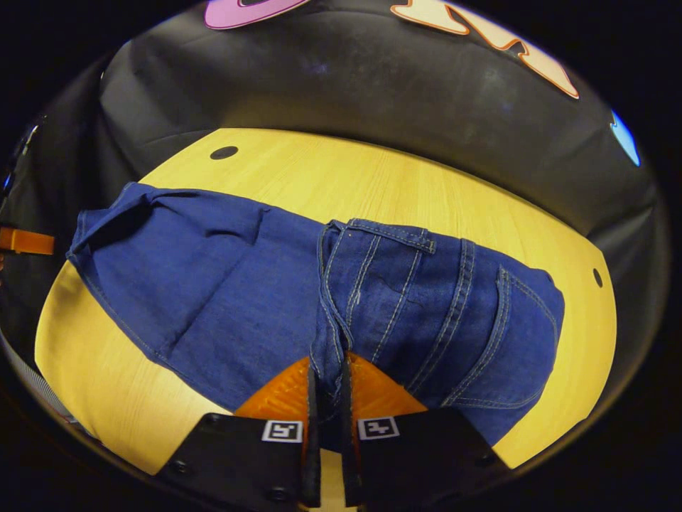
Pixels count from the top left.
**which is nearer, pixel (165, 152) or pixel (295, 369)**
pixel (295, 369)

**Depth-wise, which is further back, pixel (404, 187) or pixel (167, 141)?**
pixel (167, 141)

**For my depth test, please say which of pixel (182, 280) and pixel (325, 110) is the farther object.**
pixel (325, 110)

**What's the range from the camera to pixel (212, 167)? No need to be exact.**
321mm

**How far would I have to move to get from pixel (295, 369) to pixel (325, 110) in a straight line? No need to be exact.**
435mm

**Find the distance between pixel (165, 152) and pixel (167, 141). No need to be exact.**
54mm

